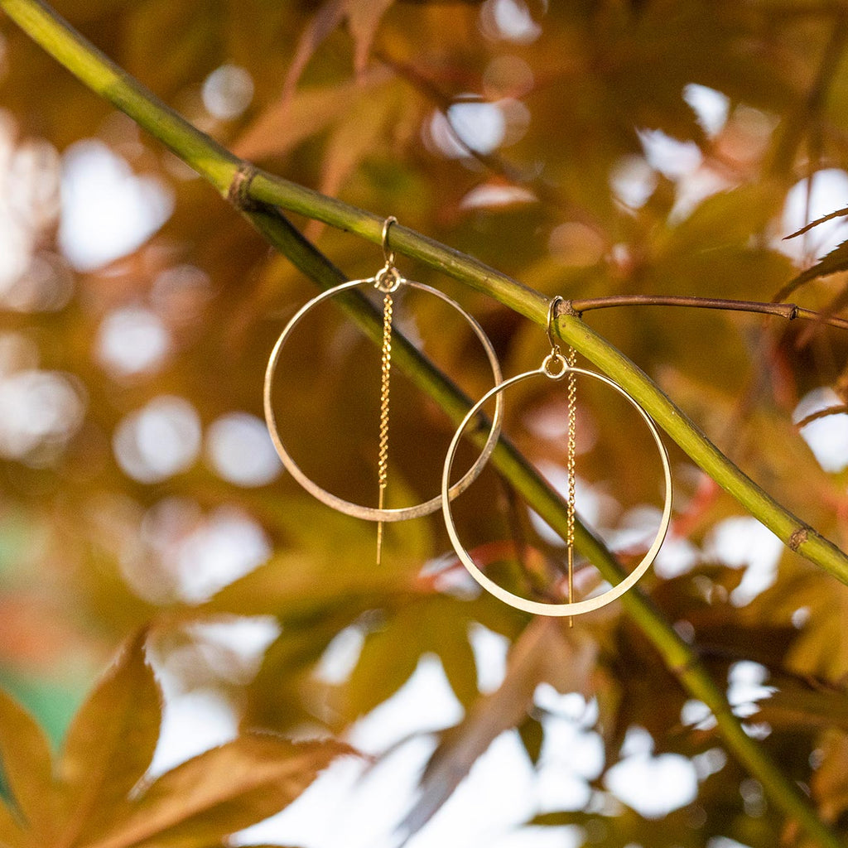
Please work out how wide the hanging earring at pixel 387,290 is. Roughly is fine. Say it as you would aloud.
Four centimetres.
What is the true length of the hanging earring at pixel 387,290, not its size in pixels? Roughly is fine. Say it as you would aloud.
Five centimetres.
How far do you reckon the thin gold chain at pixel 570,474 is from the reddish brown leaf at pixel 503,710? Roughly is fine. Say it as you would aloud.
Seven centimetres.
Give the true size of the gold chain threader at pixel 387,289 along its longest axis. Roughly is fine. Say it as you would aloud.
Five centimetres.
